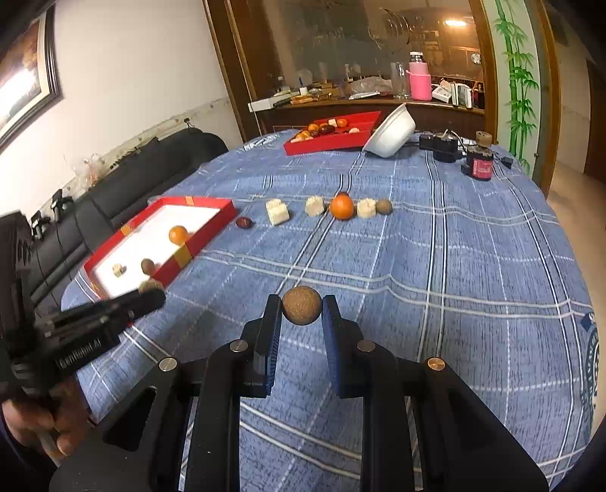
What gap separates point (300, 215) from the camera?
34.2 centimetres

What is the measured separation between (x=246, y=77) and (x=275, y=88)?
0.20 meters

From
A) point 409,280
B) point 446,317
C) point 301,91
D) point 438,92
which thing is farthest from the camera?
point 301,91

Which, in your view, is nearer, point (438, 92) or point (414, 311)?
point (414, 311)

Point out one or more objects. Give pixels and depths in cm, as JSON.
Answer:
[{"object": "small jar", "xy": [481, 161], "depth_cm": 30.4}, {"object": "brown round fruit", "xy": [302, 305], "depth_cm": 11.1}]

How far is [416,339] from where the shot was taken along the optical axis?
0.537ft

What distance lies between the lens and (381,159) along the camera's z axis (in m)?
0.45

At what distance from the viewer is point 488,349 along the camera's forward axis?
0.13 meters

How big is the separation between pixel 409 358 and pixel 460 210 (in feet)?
0.75

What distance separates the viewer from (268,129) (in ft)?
4.13

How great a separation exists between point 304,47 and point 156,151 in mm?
1045

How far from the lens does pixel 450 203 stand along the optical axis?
0.942 ft

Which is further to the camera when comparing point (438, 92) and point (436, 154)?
point (438, 92)

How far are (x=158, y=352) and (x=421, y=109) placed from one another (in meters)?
0.93

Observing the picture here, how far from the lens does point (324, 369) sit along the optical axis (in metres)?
0.16

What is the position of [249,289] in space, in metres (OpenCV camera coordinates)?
(-0.056, 0.047, 0.250)

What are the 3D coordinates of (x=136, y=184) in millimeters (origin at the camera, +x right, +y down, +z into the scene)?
(-936, -358, 1062)

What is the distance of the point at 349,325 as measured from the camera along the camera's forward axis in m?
0.09
